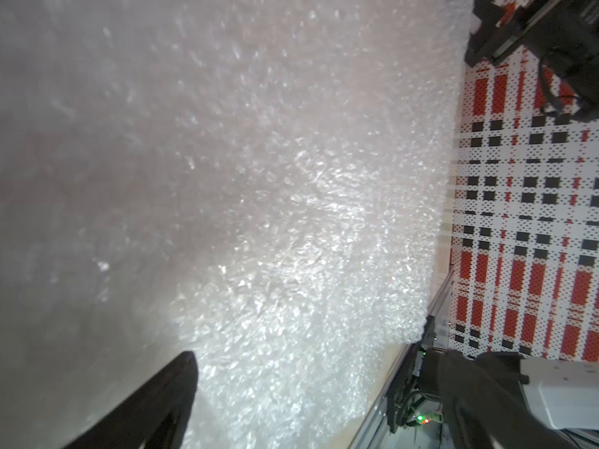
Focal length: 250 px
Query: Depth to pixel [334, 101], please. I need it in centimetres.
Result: 15.0 centimetres
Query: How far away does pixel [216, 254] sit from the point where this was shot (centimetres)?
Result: 11.4 centimetres
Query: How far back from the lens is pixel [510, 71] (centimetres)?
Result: 48.1 centimetres
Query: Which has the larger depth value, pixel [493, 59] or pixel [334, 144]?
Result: pixel [493, 59]
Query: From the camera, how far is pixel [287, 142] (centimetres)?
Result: 13.1 centimetres
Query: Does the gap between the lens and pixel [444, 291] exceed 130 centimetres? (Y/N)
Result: N
